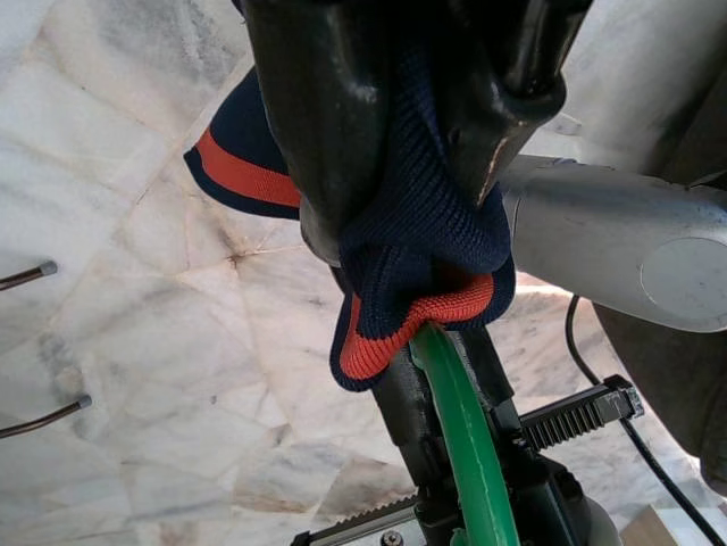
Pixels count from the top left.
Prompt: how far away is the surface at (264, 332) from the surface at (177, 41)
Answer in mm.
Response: That's roughly 632 mm.

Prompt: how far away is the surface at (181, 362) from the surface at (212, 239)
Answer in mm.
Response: That's roughly 362 mm.

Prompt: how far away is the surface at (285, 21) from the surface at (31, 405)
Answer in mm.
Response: That's roughly 1359 mm.

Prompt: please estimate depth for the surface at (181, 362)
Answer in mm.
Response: The camera is 1104 mm from the surface at (181, 362).

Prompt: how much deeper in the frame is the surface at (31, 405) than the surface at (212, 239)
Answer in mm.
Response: The surface at (31, 405) sits 185 mm further back.

